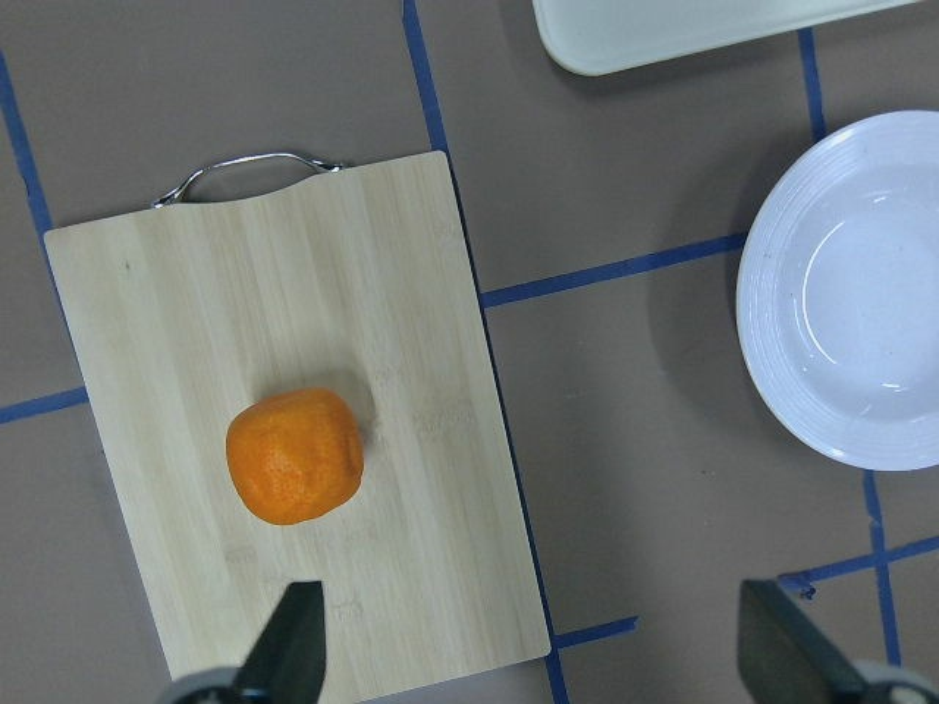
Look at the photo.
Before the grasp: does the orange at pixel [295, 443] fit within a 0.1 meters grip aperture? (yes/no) Yes
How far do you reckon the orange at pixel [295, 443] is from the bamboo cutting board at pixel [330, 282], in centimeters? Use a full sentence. Measured in 3D, the distance from the orange at pixel [295, 443] to the bamboo cutting board at pixel [330, 282] is 10.8 centimeters.
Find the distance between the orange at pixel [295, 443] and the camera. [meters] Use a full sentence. The estimated depth of the orange at pixel [295, 443] from the camera is 0.357 meters.
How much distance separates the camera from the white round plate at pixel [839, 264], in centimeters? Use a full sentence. From the viewpoint of this photo, the white round plate at pixel [839, 264] is 43.9 centimeters away.
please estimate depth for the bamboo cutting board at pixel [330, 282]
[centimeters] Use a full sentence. The bamboo cutting board at pixel [330, 282] appears at a camera distance of 41.5 centimeters.
